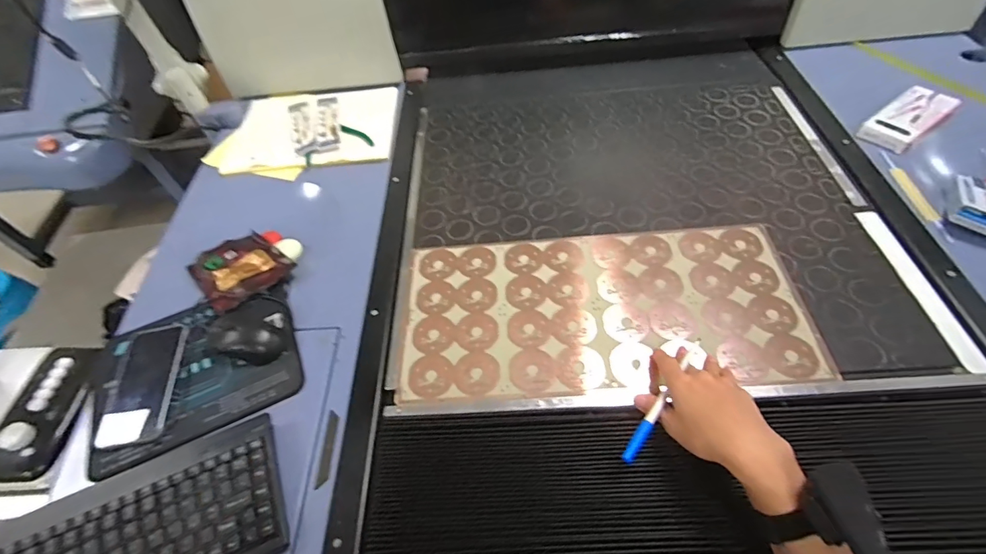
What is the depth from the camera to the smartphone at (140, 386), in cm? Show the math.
Edge pixels: (152, 328), (121, 446)
True size across the line of sight ≈ 15.7 cm
Apparent size = √((152 - 121)² + (446 - 328)²) = 122 px
Focal length ≈ 460 px
Depth = focal length · true size / apparent size = 460 · 15.7 / 122 = 59.2 cm
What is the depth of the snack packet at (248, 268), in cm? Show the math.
Edge pixels: (210, 306), (295, 260)
True size across the line of sight ≈ 14.8 cm
Apparent size = √((295 - 210)² + (306 - 260)²) = 97 px
Depth = focal length · true size / apparent size = 460 · 14.8 / 97 = 70.2 cm
